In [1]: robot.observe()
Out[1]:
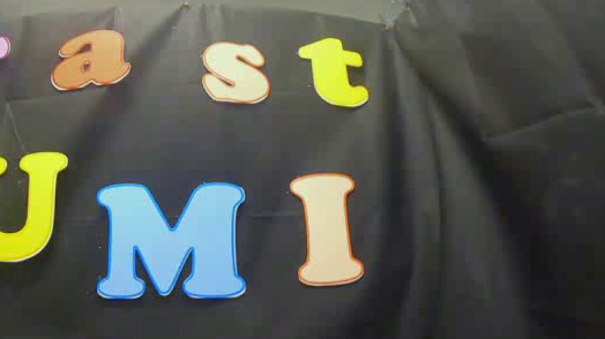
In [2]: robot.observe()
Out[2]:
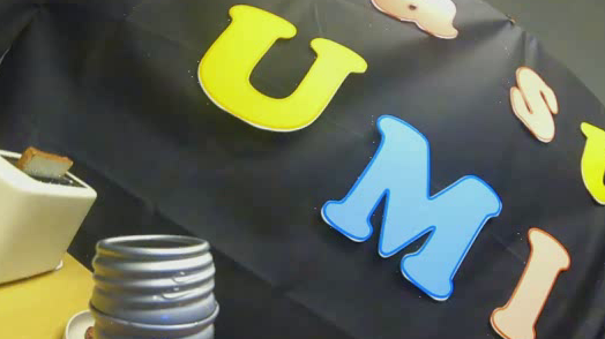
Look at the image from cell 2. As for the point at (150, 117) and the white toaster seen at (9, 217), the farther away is the point at (150, 117).
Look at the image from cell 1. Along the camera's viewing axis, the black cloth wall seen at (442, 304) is 32.9 inches out.
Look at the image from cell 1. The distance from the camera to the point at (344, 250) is 34.4 inches.
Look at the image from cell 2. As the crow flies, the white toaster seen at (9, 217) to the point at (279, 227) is 18.3 inches.
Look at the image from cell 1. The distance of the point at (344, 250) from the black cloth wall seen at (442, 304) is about 11.6 inches.
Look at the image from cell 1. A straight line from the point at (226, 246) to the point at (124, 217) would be 9.4 inches long.
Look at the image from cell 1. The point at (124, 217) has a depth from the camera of 29.6 inches.
